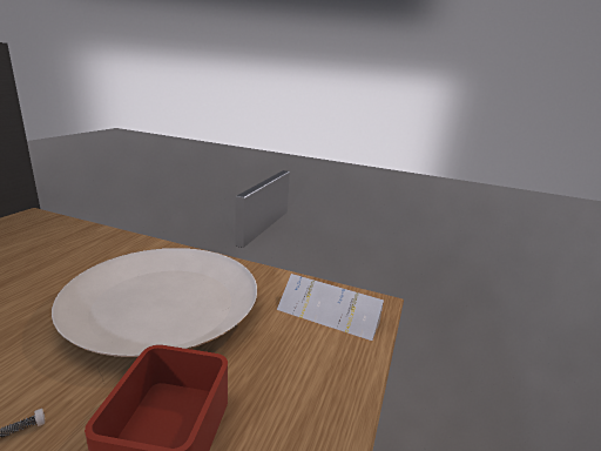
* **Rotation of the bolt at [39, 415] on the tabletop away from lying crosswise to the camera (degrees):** 38 degrees
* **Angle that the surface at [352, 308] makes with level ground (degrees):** 41 degrees
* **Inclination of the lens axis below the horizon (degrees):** 22 degrees
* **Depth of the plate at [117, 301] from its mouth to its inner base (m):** 0.020 m
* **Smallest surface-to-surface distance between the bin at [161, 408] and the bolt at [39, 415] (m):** 0.058 m
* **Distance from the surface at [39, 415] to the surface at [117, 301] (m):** 0.166 m
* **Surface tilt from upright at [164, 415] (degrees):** 90 degrees
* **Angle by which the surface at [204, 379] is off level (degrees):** 90 degrees
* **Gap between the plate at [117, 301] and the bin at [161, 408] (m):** 0.010 m
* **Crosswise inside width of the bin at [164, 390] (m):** 0.068 m
